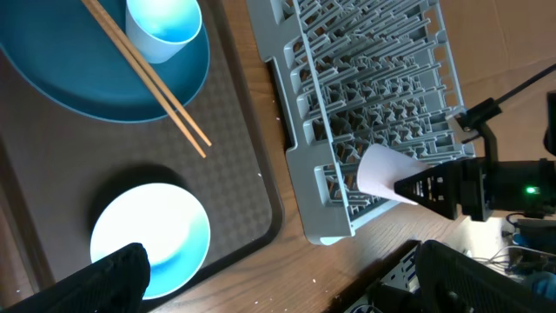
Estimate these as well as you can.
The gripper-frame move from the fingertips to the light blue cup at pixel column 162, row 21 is 5.7 inches to the left, 2.8 inches up and 12.3 inches forward.
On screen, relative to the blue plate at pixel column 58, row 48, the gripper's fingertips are lower.
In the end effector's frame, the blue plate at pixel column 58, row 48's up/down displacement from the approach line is 1.7 inches up.
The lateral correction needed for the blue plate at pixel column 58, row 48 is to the left.
